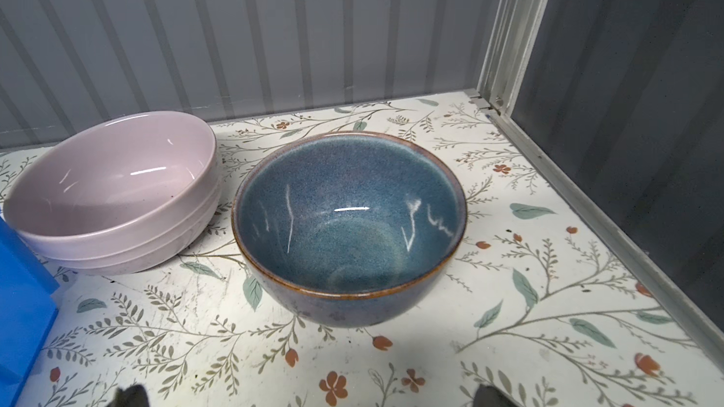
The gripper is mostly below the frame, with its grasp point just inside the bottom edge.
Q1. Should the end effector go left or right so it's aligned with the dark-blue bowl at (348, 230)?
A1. Right.

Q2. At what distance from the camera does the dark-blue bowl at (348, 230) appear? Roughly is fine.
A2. 10 inches.

